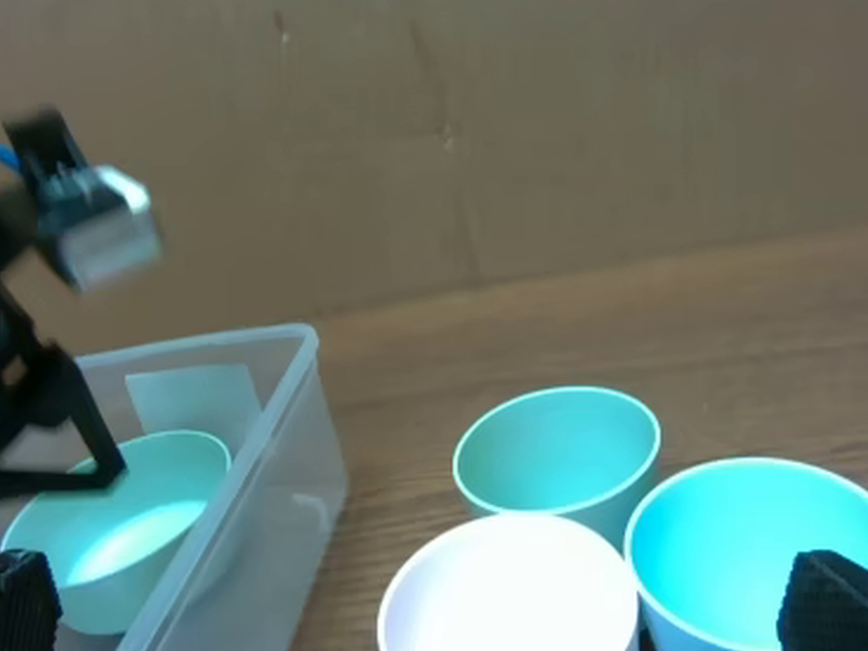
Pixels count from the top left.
The green cup at pixel (560,449) is at a depth of 32.6cm.
The alignment correction needed for the white cup at pixel (513,605) in the end effector's frame is 3.2cm right and 10.8cm down.
The approach depth from the fingertips to the white cup at pixel (513,605) is about 10.6cm.
Depth-wise, along the approach, the teal bowl at pixel (109,534) lies in front of the fingers by 27.1cm.
Laterally, the green cup at pixel (560,449) lies away from the gripper tips by 6.3cm right.
Taken left-right from the claw, the teal bowl at pixel (109,534) is located 17.3cm left.
